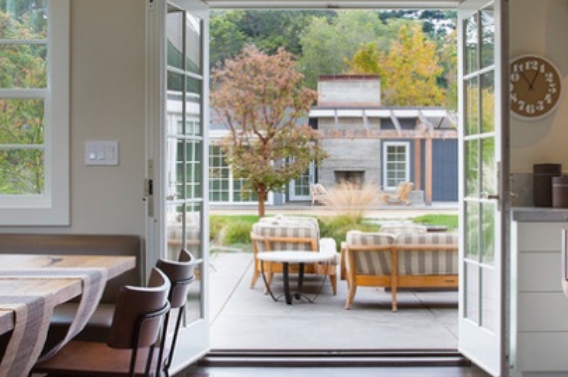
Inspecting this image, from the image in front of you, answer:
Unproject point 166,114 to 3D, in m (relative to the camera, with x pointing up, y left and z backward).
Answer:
(0.41, 0.65, -3.76)

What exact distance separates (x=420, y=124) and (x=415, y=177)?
1229mm

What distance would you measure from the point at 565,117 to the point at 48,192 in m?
3.15

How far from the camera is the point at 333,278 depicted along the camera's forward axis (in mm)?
7019

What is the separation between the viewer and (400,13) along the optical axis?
15601 millimetres

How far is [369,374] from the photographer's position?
13.1 feet

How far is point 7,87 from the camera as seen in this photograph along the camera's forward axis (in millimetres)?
3985

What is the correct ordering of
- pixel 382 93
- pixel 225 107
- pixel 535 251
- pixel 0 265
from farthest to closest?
pixel 382 93 > pixel 225 107 > pixel 535 251 > pixel 0 265

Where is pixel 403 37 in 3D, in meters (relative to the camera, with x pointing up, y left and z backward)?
(3.43, -2.70, -15.14)

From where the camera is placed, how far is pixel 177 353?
147 inches

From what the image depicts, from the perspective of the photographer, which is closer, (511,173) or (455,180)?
(511,173)

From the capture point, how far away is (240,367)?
418 cm

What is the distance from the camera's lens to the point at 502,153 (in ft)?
11.8

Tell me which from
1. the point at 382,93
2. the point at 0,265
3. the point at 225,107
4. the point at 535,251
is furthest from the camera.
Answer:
the point at 382,93

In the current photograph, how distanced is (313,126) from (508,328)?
1215cm

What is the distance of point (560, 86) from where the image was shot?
4.12 meters

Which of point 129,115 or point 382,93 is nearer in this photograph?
point 129,115

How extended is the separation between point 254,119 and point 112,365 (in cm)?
1128

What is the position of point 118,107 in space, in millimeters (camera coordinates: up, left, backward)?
(461, 934, -3864)

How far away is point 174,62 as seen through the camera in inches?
153

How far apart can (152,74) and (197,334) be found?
1.54 meters

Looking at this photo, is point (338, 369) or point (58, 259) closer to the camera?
point (58, 259)

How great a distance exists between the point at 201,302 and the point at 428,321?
7.77ft
